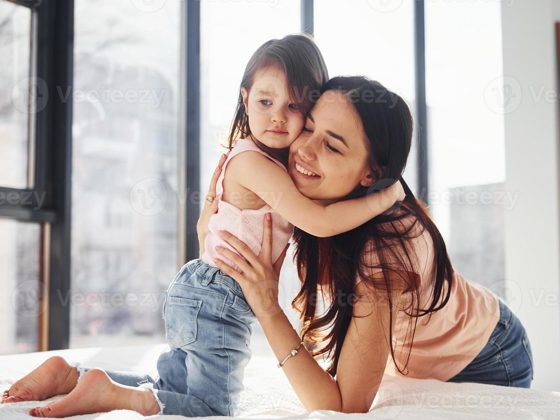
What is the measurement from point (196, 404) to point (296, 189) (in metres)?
0.51

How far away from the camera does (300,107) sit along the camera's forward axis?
1.26 metres

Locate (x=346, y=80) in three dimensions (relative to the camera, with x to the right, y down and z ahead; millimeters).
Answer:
(159, -310, 1228)

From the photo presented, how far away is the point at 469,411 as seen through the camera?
938 mm

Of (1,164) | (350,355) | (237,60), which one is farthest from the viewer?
(237,60)

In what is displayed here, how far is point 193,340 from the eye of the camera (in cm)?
111

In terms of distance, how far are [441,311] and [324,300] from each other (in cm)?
29

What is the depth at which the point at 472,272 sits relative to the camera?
311cm

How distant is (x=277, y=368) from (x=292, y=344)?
417mm

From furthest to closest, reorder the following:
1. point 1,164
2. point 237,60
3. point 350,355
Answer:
point 237,60 → point 1,164 → point 350,355

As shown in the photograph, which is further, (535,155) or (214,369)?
(535,155)

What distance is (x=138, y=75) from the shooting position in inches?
115

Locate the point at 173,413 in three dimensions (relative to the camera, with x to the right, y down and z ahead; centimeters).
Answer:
(-22, 41, 105)

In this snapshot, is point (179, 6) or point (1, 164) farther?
point (179, 6)

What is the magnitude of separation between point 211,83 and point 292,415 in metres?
2.28

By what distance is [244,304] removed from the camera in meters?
1.16

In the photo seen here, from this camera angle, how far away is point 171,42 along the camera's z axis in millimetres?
3022

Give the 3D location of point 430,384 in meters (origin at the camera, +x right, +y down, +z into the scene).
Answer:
(0.36, 0.41, 1.21)

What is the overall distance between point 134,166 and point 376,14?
1.71 metres

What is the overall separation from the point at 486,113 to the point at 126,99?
80.3 inches

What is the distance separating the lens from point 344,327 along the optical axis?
3.95 ft

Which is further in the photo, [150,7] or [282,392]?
[150,7]

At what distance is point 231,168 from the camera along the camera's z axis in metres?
1.27
